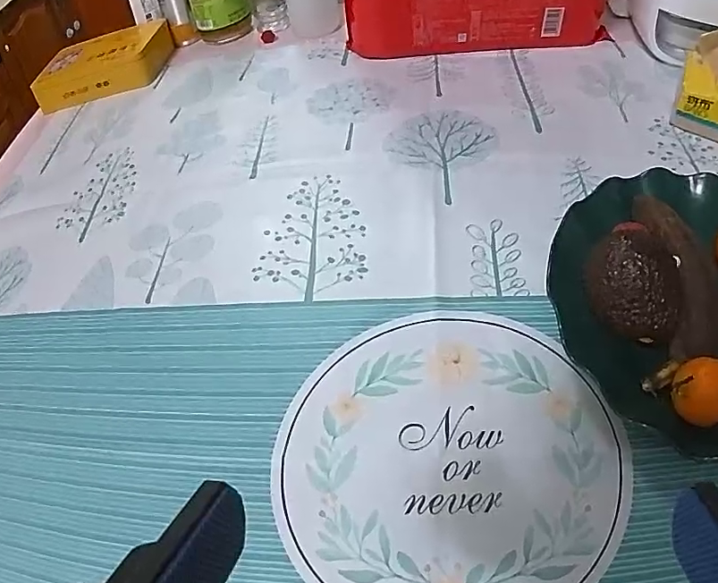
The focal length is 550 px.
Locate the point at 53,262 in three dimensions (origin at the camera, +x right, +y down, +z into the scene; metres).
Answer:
(-0.278, -0.031, 0.442)

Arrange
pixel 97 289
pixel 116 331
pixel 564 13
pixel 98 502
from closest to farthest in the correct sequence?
pixel 98 502, pixel 116 331, pixel 97 289, pixel 564 13

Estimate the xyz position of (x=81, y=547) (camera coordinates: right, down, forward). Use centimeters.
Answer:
(-18.0, 15.1, 28.5)

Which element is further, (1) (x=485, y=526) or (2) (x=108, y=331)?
(2) (x=108, y=331)

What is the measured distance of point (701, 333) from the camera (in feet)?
0.91

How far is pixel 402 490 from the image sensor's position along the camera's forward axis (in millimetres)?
284

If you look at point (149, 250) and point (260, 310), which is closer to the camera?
point (260, 310)

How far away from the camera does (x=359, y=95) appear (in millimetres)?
520

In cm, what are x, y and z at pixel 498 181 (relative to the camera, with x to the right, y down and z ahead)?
(10.8, -8.9, 42.0)

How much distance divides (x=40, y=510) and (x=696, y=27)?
2.408ft

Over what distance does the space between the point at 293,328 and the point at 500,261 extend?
0.484ft

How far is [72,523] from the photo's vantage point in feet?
0.97

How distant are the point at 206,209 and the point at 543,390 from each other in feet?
0.99

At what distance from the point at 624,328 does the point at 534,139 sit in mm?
220

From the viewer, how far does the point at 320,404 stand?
0.32 metres

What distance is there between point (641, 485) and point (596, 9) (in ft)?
1.64

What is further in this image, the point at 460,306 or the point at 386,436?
the point at 460,306

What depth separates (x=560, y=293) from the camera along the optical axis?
1.040 feet

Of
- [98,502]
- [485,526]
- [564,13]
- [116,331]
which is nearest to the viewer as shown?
[485,526]

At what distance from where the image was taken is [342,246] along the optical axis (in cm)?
39.8

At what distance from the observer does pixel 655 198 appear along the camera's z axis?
13.83 inches

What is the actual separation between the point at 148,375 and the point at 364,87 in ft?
1.14

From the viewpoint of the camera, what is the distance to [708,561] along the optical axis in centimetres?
7.6
